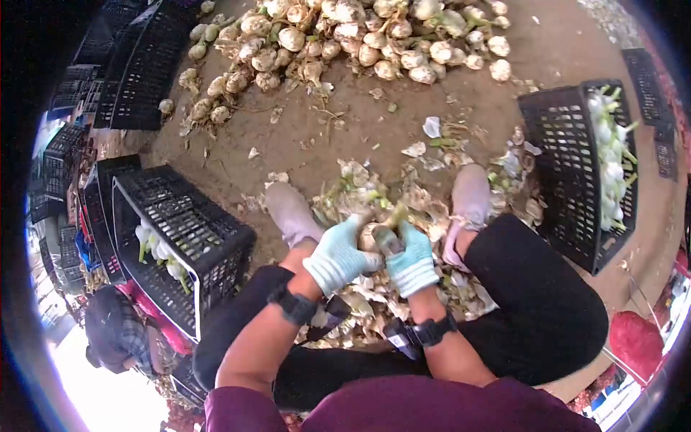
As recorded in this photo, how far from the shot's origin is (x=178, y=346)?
679mm

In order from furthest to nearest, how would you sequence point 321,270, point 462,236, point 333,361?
point 333,361
point 462,236
point 321,270

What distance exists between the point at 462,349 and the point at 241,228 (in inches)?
20.99

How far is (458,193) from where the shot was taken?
1.488 ft

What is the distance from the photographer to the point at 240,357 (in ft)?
0.646

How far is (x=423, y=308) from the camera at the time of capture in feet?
0.855

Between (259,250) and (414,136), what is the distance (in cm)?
47.8

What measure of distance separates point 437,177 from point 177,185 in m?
0.704

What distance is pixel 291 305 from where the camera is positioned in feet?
0.757

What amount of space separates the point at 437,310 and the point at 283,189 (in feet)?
1.279

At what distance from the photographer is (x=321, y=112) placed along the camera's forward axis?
1.441ft

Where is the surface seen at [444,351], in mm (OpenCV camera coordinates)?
(101, 164, 237)

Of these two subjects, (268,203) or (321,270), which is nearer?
(321,270)

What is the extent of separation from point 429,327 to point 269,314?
198 mm

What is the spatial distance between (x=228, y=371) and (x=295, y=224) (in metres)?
0.319

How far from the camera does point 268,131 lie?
0.458 m

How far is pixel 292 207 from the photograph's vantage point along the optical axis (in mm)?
454

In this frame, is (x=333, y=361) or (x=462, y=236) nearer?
(x=462, y=236)

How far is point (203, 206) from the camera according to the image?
1.564ft

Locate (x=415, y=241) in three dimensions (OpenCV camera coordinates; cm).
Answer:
(6.2, 2.3, 27.3)

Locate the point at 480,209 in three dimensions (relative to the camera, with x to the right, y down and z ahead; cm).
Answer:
(24.6, -2.9, 43.1)

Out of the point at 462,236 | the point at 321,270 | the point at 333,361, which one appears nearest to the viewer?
the point at 321,270
